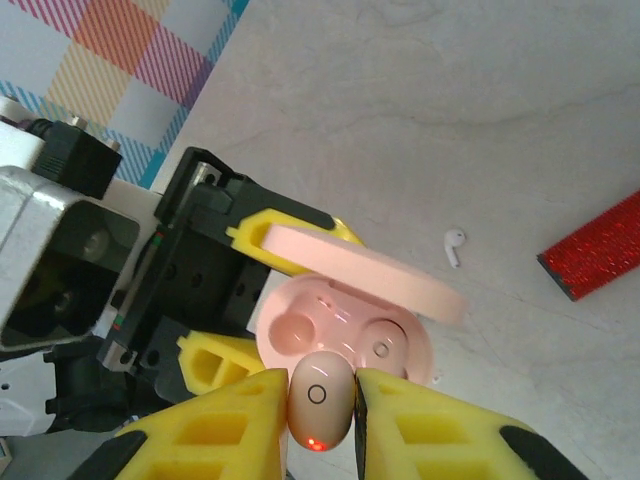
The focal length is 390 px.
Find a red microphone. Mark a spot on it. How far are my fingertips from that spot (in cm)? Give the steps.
Where the fingertips would meet: pixel (321, 389), depth ≈ 9.3 cm
Red microphone: pixel (590, 262), depth ≈ 24.9 cm
Ahead = object depth - fingertip depth = 24.9 - 9.3 = 15.6 cm
Right of the fingertips ≈ 17.5 cm
Down from the fingertips ≈ -2.2 cm
Total distance = sqrt(ahead^2 + right^2 + down^2) = sqrt(15.6^2 + 17.5^2 + (-2.2)^2) = 23.5 cm
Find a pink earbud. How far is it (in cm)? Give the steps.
Position in the image: (318, 412)
Opposite edges: (317, 451), (325, 352)
Size in pixels = sqrt((325 - 317)^2 + (451 - 352)^2) = 99 px
Actual size ≈ 2.1 cm
Depth = focal length * actual size / size in pixels = 390 * 2.1 / 99 = 8.3 cm
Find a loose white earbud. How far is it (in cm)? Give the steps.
Position in the image: (452, 247)
Opposite edges: (455, 228), (455, 267)
Size in pixels = 267 - 228 = 39 px
Actual size ≈ 3.3 cm
Depth = focal length * actual size / size in pixels = 390 * 3.3 / 39 = 33.0 cm
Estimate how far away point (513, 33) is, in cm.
34.7
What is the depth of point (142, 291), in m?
0.153
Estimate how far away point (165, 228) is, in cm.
16.0
